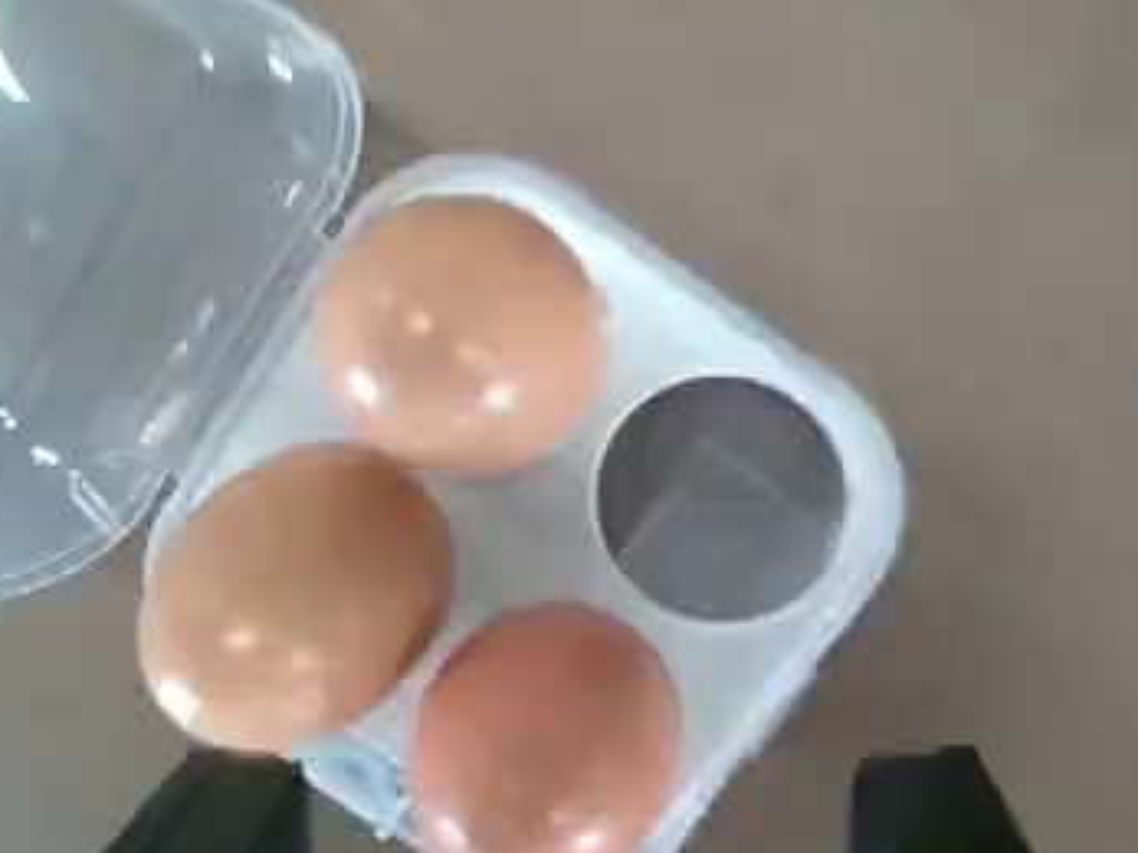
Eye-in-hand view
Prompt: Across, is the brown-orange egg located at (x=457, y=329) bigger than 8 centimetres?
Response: No.

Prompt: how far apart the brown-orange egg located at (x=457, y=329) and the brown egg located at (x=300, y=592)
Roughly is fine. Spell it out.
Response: Five centimetres.

